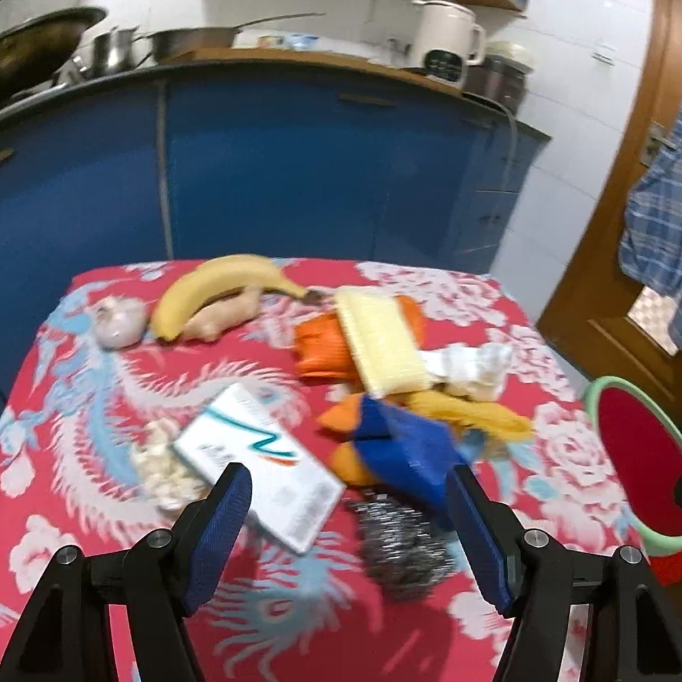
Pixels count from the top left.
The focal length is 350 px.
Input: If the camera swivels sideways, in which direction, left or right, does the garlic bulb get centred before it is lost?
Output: Left
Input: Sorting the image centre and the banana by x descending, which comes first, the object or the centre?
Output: The centre
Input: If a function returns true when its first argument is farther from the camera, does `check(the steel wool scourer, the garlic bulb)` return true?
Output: No
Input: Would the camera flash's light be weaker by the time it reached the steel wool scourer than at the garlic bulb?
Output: No
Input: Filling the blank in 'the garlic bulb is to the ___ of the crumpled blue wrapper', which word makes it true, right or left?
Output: Left
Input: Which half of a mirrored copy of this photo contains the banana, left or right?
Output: Right
